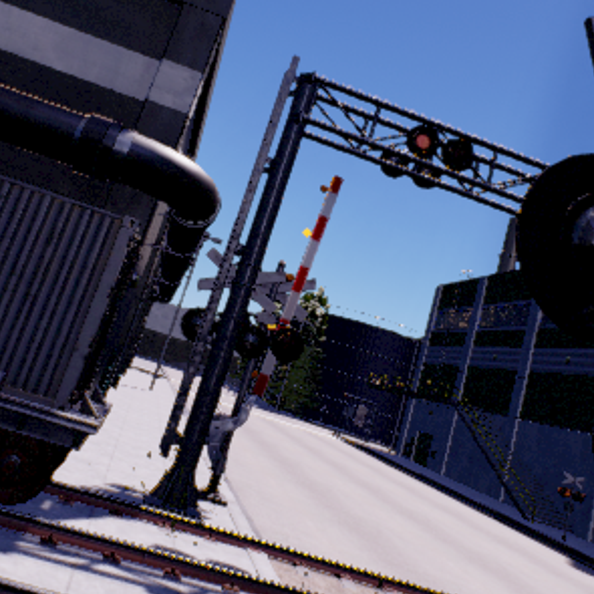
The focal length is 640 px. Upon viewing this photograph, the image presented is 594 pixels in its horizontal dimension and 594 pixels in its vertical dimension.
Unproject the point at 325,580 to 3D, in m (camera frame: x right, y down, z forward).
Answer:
(0.43, 4.42, 10.91)

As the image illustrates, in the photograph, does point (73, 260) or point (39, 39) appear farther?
point (39, 39)

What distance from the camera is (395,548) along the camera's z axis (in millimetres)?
16676

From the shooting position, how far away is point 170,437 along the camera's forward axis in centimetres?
1185

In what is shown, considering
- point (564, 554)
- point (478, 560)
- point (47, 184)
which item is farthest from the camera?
point (564, 554)

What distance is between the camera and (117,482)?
41.6 feet

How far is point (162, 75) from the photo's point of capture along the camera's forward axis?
13544 millimetres

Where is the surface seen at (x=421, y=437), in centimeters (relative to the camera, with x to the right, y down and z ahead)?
(989, 1088, 5352)

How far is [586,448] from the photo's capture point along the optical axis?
3450 centimetres

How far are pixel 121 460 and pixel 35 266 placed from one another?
25.0 feet

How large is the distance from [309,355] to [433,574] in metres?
60.2

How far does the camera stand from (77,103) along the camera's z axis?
43.7 ft

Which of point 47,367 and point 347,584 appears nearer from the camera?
point 47,367

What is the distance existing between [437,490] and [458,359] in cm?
1533

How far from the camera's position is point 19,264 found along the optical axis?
8.43 m

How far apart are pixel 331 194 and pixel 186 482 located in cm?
697

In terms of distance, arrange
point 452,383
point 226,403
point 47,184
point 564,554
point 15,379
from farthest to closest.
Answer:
point 226,403
point 452,383
point 564,554
point 47,184
point 15,379

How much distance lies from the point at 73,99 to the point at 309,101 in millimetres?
5059

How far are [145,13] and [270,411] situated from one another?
56.7 meters

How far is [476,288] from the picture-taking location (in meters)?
51.5

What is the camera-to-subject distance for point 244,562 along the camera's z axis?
10.2 m

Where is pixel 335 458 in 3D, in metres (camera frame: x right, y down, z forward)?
(2.05, 8.64, 37.05)

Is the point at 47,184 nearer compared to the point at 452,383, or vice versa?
the point at 47,184
